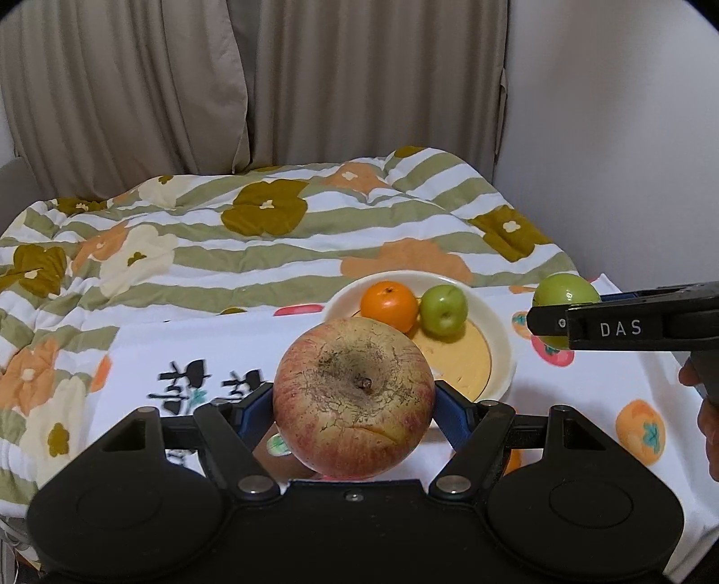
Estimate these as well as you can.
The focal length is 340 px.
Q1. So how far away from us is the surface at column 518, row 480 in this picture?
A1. around 58 millimeters

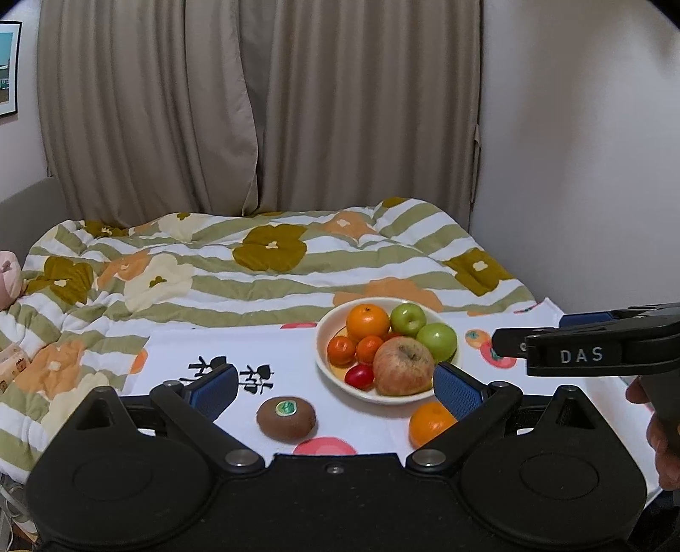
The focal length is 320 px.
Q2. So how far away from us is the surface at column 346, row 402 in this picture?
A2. around 372 millimeters

